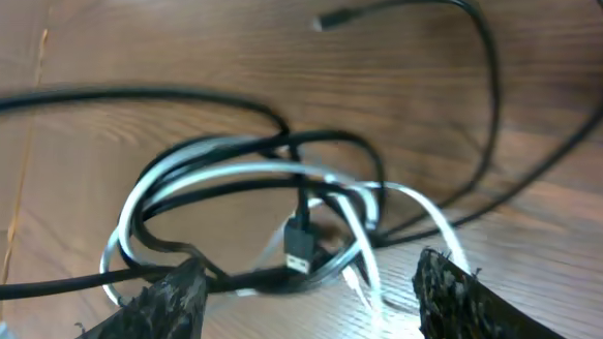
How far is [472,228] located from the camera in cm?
19.7

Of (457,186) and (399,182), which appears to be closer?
(457,186)

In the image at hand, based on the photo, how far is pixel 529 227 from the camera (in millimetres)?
180

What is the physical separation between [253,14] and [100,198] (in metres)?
0.36

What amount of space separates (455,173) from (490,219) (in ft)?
0.11

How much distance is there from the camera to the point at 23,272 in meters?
0.69

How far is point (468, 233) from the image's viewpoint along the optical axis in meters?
0.20

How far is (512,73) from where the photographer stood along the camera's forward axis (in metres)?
0.19

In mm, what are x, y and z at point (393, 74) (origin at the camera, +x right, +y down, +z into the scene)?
(65, -67, 235)

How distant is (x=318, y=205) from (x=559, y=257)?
15.2 centimetres

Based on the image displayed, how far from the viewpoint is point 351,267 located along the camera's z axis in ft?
0.79

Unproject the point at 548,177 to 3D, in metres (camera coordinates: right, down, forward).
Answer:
(0.131, 0.004, 0.176)

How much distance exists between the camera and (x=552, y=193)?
0.574 ft

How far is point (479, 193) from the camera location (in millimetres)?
196

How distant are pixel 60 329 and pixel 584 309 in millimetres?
693

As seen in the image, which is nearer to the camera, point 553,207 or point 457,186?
point 553,207

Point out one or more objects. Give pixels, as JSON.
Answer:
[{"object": "black cable", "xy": [492, 68]}]

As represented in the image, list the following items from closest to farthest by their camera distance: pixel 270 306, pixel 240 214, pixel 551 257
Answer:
pixel 551 257 < pixel 270 306 < pixel 240 214
